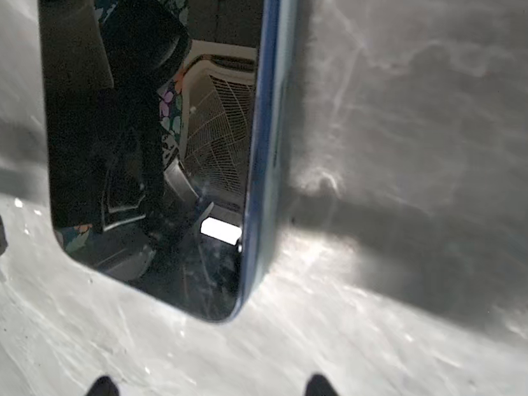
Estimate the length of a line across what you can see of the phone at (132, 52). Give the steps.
True size ≈ 6.9 cm
Endpoints: (41, 52), (292, 52)
Size in pixels = 292 − 41 = 251 px
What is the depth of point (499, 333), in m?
0.101
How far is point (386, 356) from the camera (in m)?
0.117
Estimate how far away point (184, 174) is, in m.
0.121
